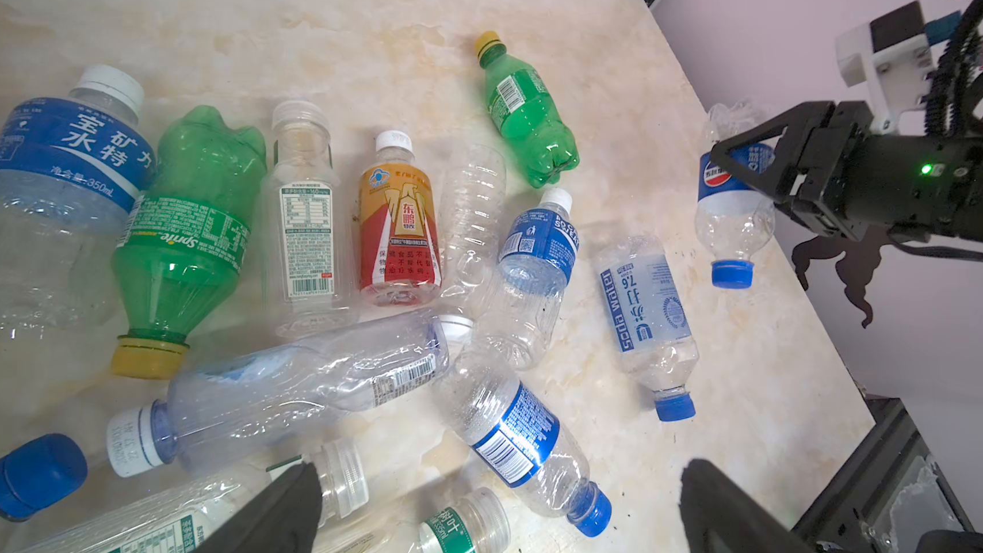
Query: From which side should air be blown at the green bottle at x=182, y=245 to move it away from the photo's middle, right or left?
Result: right
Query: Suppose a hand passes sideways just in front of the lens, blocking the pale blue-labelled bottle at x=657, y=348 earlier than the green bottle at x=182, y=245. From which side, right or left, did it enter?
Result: right
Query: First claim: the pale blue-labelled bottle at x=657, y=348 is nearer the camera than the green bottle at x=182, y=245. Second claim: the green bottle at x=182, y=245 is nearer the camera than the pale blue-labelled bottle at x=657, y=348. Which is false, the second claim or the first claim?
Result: the first claim
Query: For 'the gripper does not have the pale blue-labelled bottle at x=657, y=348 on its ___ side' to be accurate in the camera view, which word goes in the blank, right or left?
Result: left
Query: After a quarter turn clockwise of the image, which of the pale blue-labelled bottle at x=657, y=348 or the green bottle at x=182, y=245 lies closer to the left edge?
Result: the pale blue-labelled bottle
